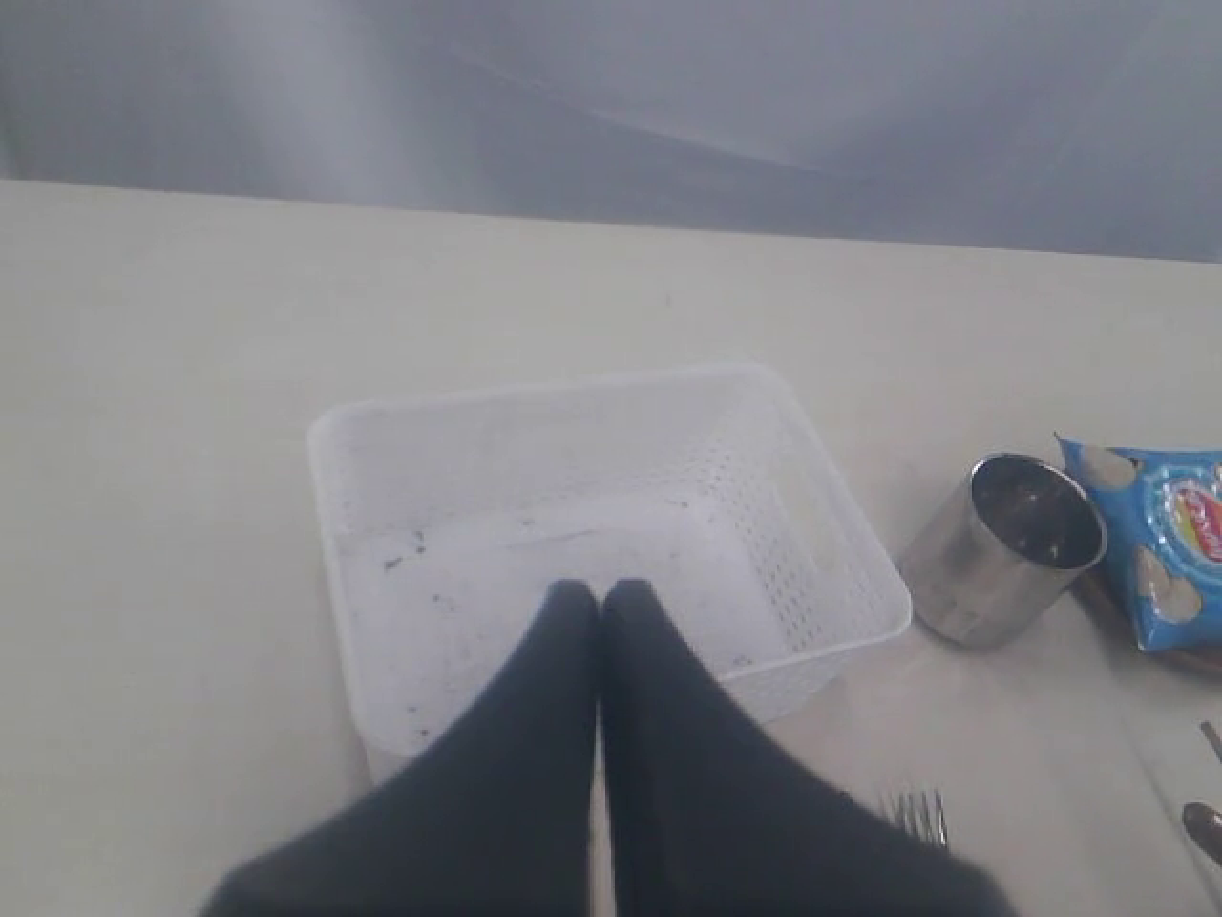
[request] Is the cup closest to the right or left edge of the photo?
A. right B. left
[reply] A
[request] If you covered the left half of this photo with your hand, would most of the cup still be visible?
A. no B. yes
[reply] B
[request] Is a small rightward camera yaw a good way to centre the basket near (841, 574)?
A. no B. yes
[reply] B
